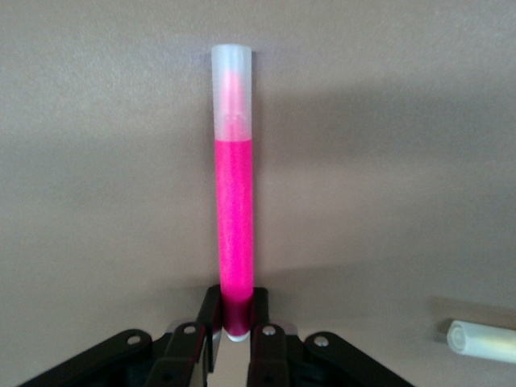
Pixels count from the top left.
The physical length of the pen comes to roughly 0.13m.
